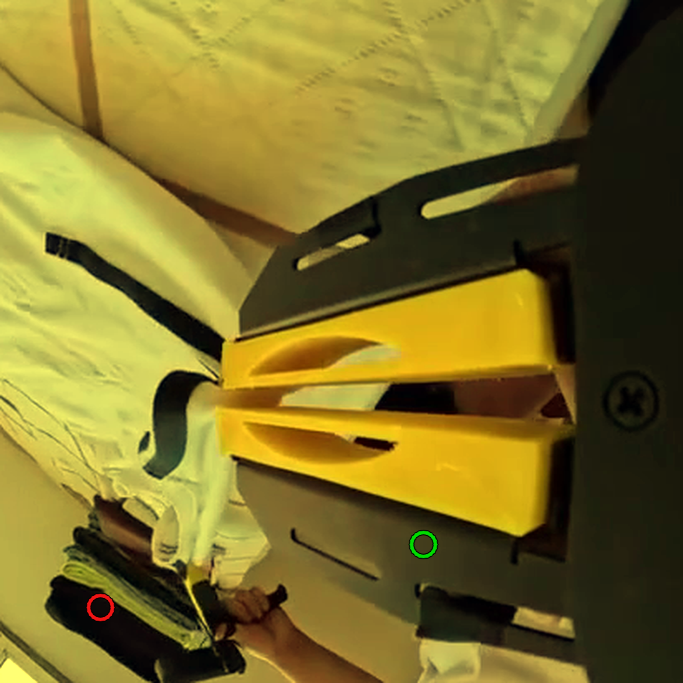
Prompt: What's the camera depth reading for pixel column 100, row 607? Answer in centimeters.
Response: It's roughly 79.2 cm from the lens.

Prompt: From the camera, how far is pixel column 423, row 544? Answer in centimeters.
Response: 7.1 cm.

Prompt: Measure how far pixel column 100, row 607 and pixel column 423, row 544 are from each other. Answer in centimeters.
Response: Around 103.2 cm.

